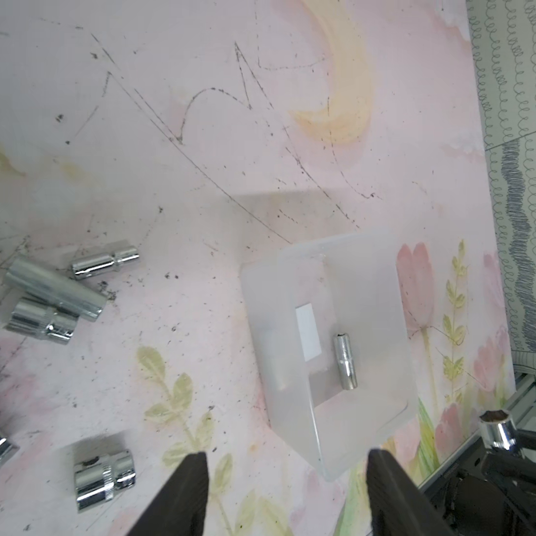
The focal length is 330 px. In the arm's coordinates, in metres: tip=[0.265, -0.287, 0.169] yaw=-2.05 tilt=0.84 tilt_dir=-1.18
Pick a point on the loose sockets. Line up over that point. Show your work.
Loose sockets: pixel (105, 478)
Spot straight below the gripper: (153, 394)
Offset right in the image ~ -0.029 m
Offset up in the image ~ -0.036 m
Image right, in the arm's axes = (cos(yaw), sin(yaw)) = (cos(-2.05), sin(-2.05)) = (-0.461, -0.887)
Image up, in the arm's axes = (-sin(yaw), cos(yaw)) = (0.887, -0.461)
Move = offset right * image right + offset up * image up = -0.029 * (-0.461, -0.887) + (-0.036) * (0.887, -0.461) = (-0.019, 0.042) m
New position = tip + move = (0.265, -0.287) + (-0.019, 0.042) = (0.246, -0.245) m
Distance to move = sqrt((-0.019)**2 + 0.042**2) = 0.046 m
Lined up to begin with (within 0.02 m)? 0.046 >= 0.02, so no
